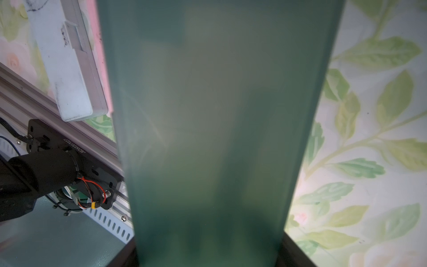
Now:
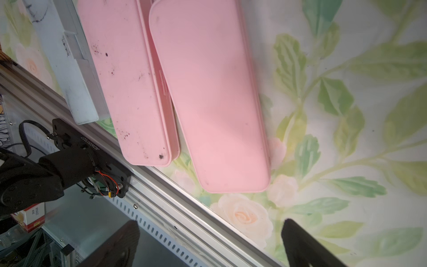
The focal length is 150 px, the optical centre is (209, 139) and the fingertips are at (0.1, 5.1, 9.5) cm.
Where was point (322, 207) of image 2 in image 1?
[329, 194]
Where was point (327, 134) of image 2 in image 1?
[329, 119]
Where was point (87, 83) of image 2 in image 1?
[83, 75]
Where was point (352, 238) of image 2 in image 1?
[359, 224]
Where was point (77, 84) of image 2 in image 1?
[72, 75]
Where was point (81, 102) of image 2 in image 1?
[73, 95]
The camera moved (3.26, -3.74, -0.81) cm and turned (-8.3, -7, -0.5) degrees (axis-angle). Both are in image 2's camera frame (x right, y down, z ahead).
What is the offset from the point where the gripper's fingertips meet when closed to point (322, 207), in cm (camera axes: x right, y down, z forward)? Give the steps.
Match in image 1: (329, 194)
Lens distortion: small
Without the rotation = (329, 194) rotated by (8.3, 7, 0.5) degrees = (355, 176)
Shift in x = 355 - 322 = 33 px
Pixels from centre = 355 - 209 = 146 px
Depth = (focal length · move right - pixels from centre · move ahead) / shift = (150 · 3.26 - 146 · (-0.81)) / 33 = (489 - (-118.26)) / 33 = 607.26 / 33 = 18.4 cm
Right of the camera ≈ 13.9 cm
Down from the camera ≈ 7.8 cm
Offset = (right, down, depth) - fingertips = (13.9, 7.8, 18.4) - (0.1, 5.1, 9.5) = (13.8, 2.7, 8.9) cm
Between the fingers? no
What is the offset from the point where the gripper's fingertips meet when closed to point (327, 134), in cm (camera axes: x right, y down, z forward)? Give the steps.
Match in image 1: (329, 119)
Lens distortion: small
Without the rotation = (329, 119) rotated by (8.3, 7, 0.5) degrees = (368, 94)
Shift in x = 368 - 327 = 41 px
Pixels from centre = 368 - 209 = 159 px
Depth = (focal length · move right - pixels from centre · move ahead) / shift = (150 · 3.26 - 159 · (-0.81)) / 41 = (489 - (-128.79)) / 41 = 617.79 / 41 = 15.1 cm
Right of the camera = (x - centre x) · depth / focal length = (327 - 209) · 15.1 / 150 = 11.9 cm
Down from the camera = (y - centre y) · depth / focal length = (134 - 139) · 15.1 / 150 = -0.5 cm
Offset = (right, down, depth) - fingertips = (11.9, -0.5, 15.1) - (0.1, 5.1, 9.5) = (11.8, -5.6, 5.6) cm
Between the fingers? no
